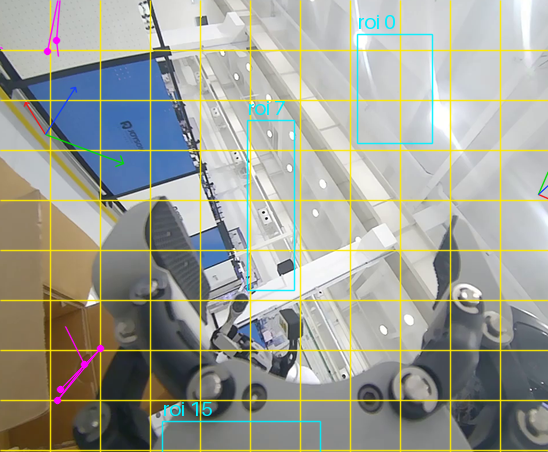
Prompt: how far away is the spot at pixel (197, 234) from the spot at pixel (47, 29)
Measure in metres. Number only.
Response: 3.17

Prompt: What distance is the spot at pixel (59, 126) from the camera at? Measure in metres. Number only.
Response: 2.35

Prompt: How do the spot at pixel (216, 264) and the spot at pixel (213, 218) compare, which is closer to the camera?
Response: spot at pixel (213, 218)

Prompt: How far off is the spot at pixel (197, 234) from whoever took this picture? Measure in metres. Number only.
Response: 4.61

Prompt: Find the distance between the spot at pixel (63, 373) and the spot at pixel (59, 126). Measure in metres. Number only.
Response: 2.55

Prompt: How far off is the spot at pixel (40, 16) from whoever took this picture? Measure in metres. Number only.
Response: 1.72

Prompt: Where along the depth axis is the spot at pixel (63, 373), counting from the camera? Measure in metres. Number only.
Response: 0.51

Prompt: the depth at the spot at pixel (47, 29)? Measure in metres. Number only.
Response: 1.79

